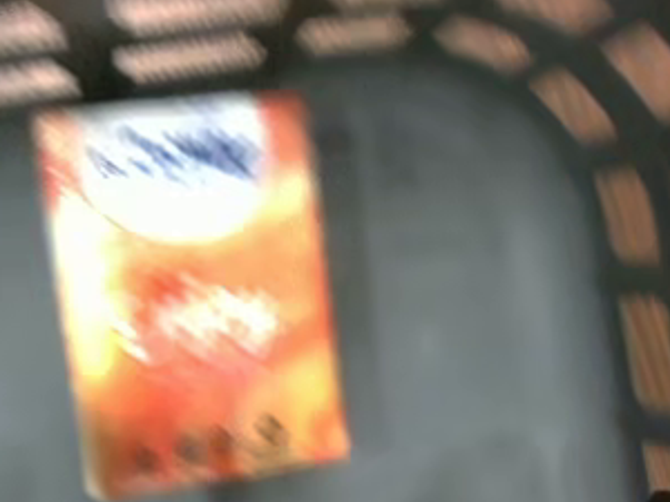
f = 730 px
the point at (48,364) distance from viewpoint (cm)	15.8
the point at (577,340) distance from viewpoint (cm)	19.4
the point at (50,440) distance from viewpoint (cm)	15.8
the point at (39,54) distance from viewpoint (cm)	14.7
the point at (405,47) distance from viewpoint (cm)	17.9
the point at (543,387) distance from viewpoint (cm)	19.1
